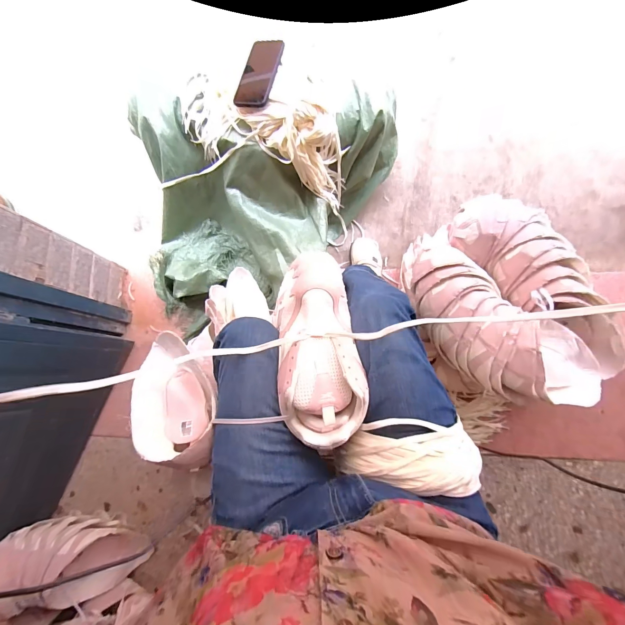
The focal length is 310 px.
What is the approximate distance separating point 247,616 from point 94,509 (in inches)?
34.89

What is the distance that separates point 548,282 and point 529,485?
54.4cm

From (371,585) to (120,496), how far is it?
0.89m

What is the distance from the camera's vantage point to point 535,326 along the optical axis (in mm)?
597

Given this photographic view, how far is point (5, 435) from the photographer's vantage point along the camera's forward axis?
0.62m

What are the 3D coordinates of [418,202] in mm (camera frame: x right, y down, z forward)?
(337, -349, 996)

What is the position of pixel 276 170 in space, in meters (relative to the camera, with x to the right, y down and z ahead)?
(-0.088, -0.348, 0.767)

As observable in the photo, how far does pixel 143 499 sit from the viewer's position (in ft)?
2.73

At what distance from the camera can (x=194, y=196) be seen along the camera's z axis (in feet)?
2.90

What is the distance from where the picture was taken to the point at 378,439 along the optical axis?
16.32 inches

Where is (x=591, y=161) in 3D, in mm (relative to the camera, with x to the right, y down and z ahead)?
(912, -494, 1023)

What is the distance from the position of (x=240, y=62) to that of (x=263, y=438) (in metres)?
0.82

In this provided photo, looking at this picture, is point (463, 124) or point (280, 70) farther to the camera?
point (463, 124)

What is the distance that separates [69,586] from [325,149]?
116.0 cm

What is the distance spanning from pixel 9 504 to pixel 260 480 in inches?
26.25

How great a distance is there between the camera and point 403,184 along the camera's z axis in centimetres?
101.7

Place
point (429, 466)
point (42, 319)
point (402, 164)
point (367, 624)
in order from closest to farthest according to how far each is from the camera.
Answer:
point (367, 624), point (429, 466), point (42, 319), point (402, 164)

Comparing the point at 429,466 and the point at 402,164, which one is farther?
the point at 402,164

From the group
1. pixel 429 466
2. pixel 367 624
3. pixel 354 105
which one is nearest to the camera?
pixel 367 624

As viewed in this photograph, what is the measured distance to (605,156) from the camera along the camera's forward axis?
1.02 m

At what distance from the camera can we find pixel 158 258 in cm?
90.3

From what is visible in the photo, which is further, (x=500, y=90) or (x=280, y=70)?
(x=500, y=90)

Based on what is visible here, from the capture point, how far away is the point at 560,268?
0.64 meters
